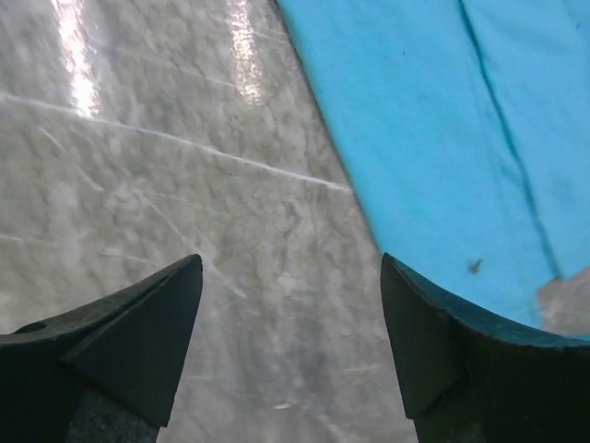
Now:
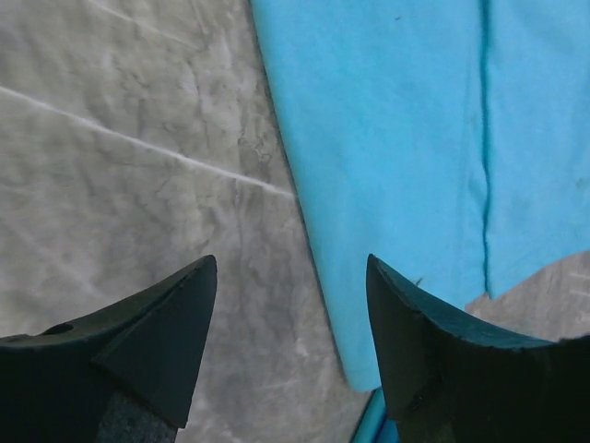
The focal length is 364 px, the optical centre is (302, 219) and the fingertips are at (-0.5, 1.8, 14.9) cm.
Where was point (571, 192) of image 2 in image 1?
out of view
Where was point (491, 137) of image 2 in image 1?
[510, 128]
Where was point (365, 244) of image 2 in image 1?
[419, 228]
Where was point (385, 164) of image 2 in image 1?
[420, 158]
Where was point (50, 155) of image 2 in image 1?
[189, 172]
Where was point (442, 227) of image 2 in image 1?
[487, 209]
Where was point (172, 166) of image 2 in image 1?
[262, 174]
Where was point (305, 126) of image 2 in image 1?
[349, 135]
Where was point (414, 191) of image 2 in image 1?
[451, 178]
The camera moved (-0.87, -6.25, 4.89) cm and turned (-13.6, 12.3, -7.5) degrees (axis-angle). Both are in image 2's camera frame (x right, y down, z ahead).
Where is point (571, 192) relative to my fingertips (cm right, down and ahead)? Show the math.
In image 1: out of view, so can't triangulate
Estimated depth ≈ 27.0 cm
Right of the camera ≈ 20.2 cm
Down from the camera ≈ -2.1 cm
From the fingertips = (right, down, depth) - fingertips = (20.2, -2.1, 27.0) - (-0.5, 1.8, 14.9) = (20.7, -3.9, 12.1) cm
Between the fingers? no
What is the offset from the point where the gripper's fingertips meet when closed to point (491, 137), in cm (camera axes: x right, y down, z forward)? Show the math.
In image 1: (510, 128)
Lens distortion: small
Without the rotation = (510, 128) rotated by (13.6, -12.3, 7.5) degrees = (443, 67)
Shift in y = 67 - 137 = -70 px
Pixels from centre = 67 - 219 = -152 px
Depth = (focal length × move down - pixels from centre × move ahead) / shift = (364 × (-6.25) - (-152) × 4.89) / (-70) = (-2275 - (-743.28)) / (-70) = -1531.72 / (-70) = 21.9 cm
Right of the camera ≈ 11.5 cm
Down from the camera ≈ -5.0 cm
From the fingertips = (right, down, depth) - fingertips = (11.5, -5.0, 21.9) - (-0.5, 1.8, 14.9) = (12.0, -6.8, 7.0) cm
Between the fingers? no
